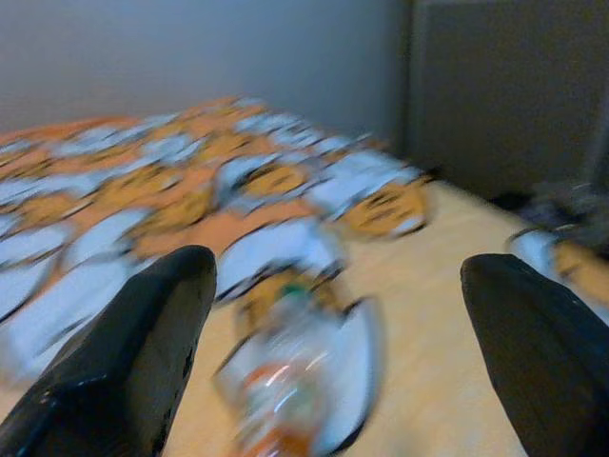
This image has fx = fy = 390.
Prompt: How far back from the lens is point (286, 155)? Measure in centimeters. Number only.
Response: 61.9

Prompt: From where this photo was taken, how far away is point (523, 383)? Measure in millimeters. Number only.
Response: 75

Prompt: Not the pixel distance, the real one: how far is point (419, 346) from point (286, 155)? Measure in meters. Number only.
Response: 0.412

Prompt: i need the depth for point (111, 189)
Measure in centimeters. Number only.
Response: 56.2

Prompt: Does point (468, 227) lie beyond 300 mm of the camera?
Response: Yes

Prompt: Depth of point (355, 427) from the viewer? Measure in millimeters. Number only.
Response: 226

